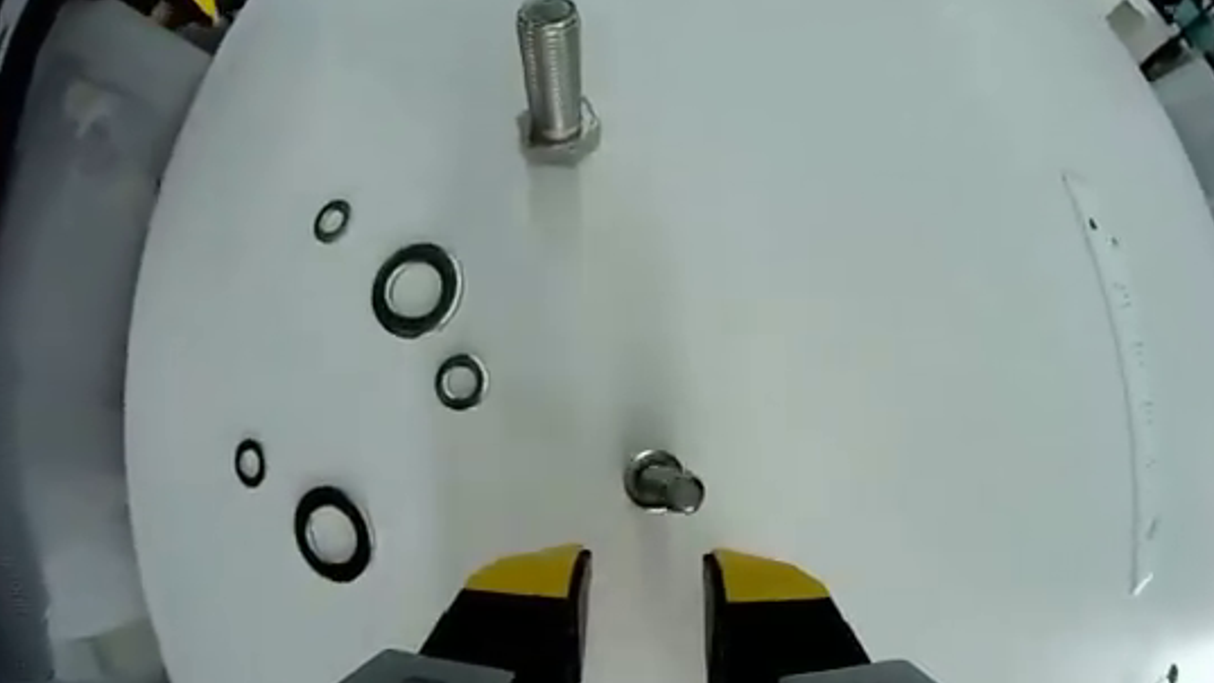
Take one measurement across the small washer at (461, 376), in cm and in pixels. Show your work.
Real size ≈ 1.9 cm
Edge pixels: (461, 353), (461, 410)
Apparent size = 410 − 353 = 57 px
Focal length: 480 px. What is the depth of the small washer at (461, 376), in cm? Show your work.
Depth = focal length × real size ÷ apparent size = 480 × 1.9 ÷ 57 = 16.0 cm
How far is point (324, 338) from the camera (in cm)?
15.2
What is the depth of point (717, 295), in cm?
16.4
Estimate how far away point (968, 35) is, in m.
0.226
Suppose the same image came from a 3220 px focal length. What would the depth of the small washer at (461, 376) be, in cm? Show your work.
Depth = focal length × real size ÷ apparent size = 3220 × 1.9 ÷ 57 = 107.3 cm
